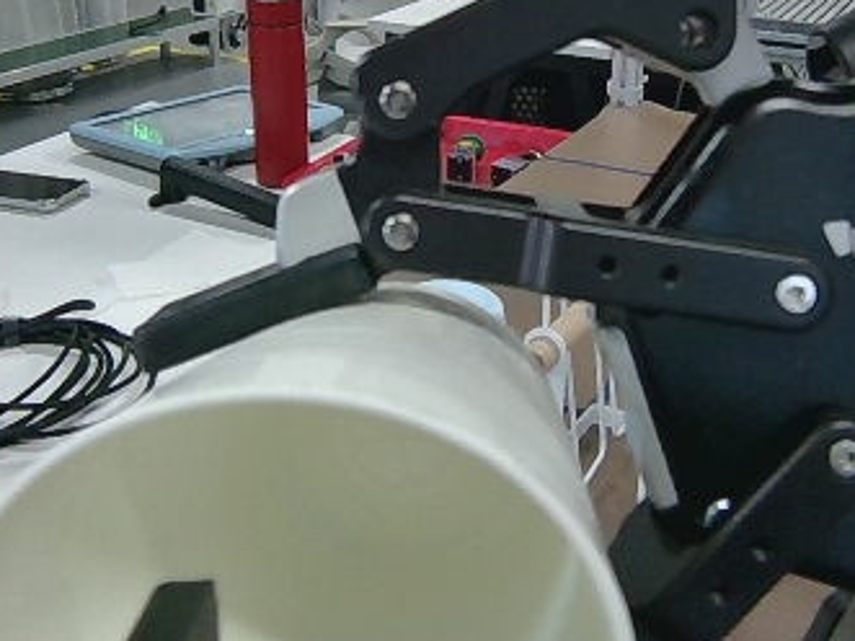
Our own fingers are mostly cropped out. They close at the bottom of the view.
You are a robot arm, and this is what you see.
### Is the white cup at [368, 476] on the left or right of the gripper as seen in the photo?
Left

### Vertically, in the tool's frame, how far is it from the tool tip's line to the white cup at [368, 476]?
Up: 0.6 inches

### How much more forward travel do the fingers need to be level with the white cup at [368, 476]?
Around 0.3 inches

